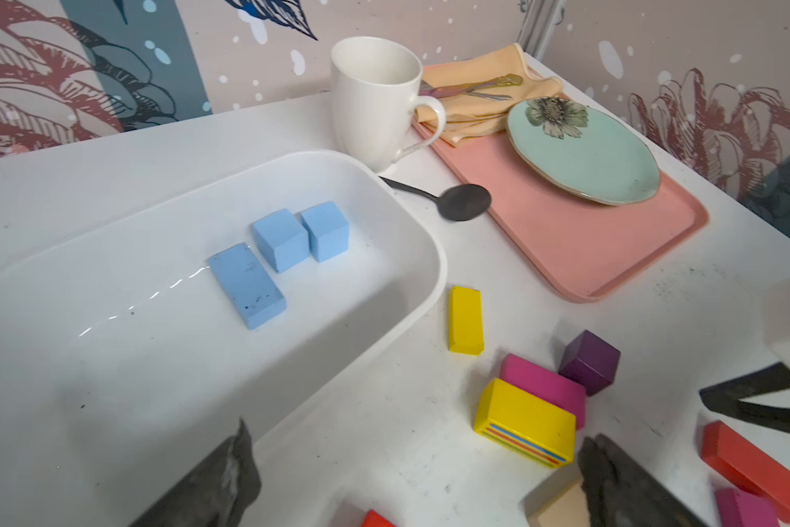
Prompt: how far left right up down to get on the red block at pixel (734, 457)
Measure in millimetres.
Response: right: 226; down: 146

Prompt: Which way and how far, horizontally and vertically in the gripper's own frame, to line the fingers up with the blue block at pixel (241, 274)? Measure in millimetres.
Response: left: 127; down: 43

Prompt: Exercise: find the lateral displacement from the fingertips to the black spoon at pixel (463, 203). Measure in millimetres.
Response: right: 49

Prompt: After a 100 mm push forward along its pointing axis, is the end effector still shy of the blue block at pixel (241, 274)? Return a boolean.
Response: True

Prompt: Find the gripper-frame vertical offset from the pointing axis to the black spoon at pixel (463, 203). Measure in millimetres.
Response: down: 29

